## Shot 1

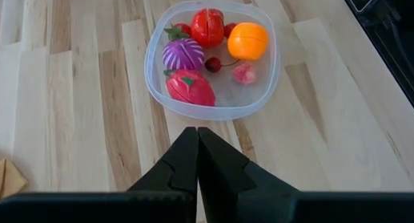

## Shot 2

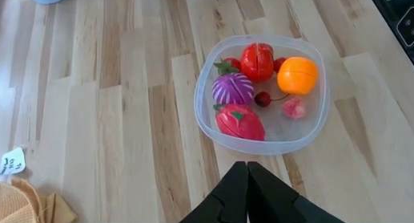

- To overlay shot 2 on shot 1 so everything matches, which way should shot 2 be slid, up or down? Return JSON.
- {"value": "up"}
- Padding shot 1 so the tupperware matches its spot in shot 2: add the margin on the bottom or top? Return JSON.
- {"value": "top"}
